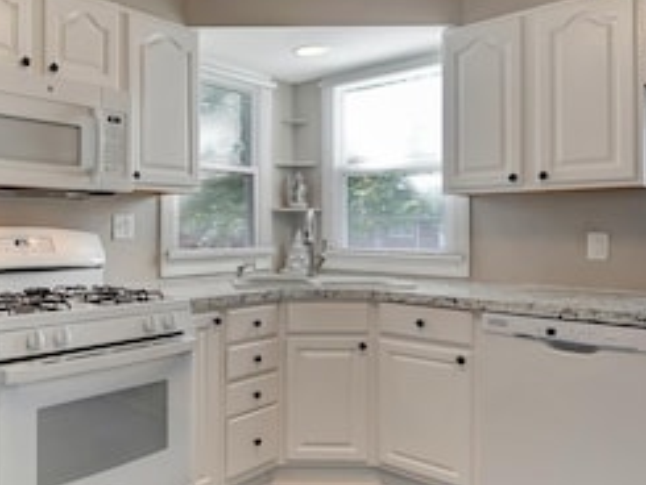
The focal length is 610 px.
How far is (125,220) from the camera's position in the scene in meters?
2.77

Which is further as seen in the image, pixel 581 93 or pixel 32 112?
pixel 581 93

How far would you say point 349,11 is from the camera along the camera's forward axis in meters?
3.01

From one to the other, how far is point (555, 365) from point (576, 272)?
2.46ft

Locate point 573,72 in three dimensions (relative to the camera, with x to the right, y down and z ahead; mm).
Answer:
(976, -714, 2800)

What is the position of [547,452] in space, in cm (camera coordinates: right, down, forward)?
(76, 76, 249)

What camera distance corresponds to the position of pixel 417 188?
3.56 metres

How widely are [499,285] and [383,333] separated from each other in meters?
0.69

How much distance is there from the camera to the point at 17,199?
7.59ft

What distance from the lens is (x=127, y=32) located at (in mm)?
2445

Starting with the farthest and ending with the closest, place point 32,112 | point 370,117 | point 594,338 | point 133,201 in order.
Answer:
1. point 370,117
2. point 133,201
3. point 594,338
4. point 32,112

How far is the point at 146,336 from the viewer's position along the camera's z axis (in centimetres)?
200

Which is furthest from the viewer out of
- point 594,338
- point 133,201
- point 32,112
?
point 133,201

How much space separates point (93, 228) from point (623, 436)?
85.4 inches

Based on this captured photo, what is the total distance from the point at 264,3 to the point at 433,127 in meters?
1.16

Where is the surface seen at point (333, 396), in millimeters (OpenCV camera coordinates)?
(-1, 687, 2816)

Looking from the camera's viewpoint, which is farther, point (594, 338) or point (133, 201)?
point (133, 201)

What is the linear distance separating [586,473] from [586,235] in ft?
3.56

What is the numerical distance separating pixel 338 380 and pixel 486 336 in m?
0.66

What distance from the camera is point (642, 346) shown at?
230cm

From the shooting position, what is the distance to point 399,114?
3615 mm

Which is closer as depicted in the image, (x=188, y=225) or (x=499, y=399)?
(x=499, y=399)

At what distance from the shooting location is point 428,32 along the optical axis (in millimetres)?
3186
